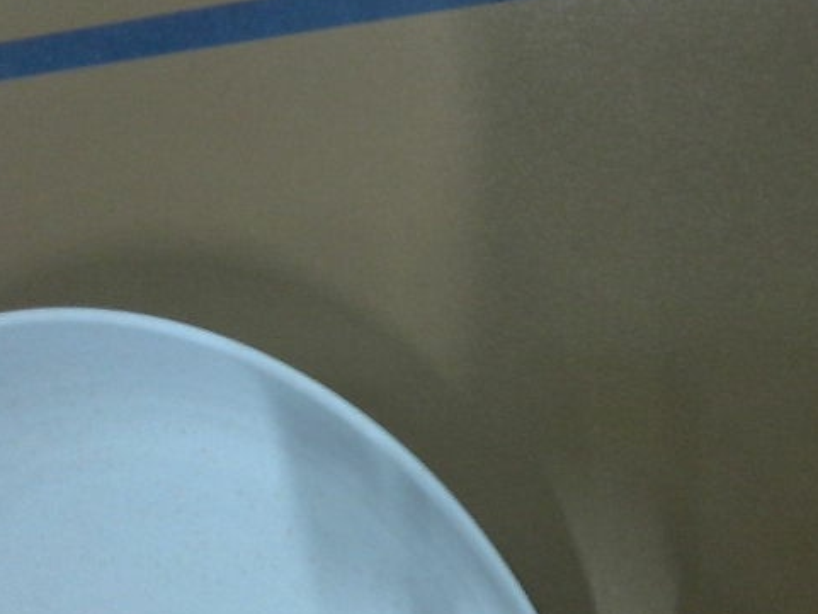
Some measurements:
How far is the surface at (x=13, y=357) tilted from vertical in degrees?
51
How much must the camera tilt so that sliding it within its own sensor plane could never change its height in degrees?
18
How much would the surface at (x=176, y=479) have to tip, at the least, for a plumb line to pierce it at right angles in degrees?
7
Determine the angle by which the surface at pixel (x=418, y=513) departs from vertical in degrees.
52
